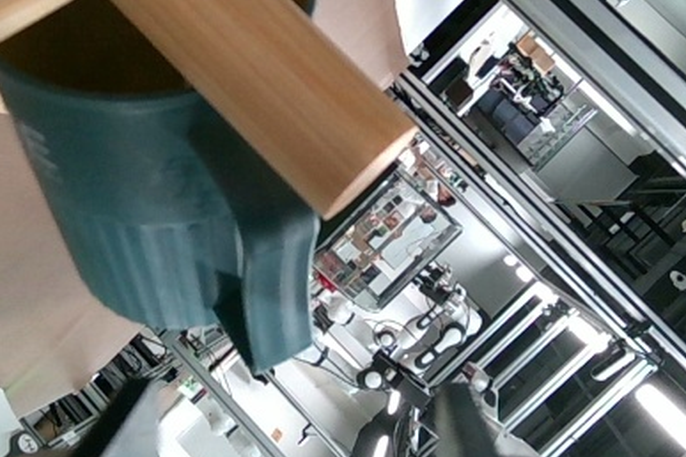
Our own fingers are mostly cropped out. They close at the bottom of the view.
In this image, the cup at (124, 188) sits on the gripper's left.
